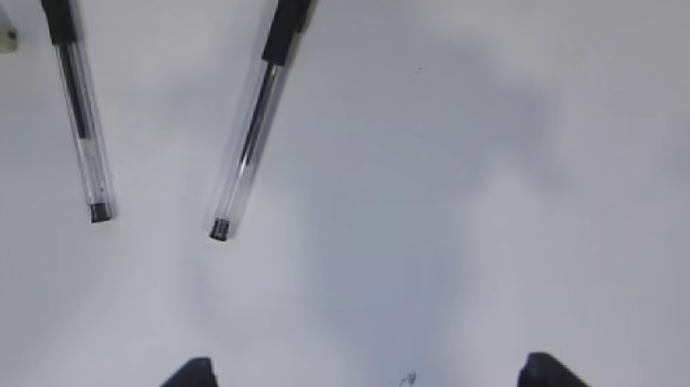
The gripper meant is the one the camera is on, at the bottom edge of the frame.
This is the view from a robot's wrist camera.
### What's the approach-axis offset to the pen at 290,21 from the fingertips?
7.5 in

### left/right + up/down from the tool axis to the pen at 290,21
left by 1.1 in / up by 1.8 in

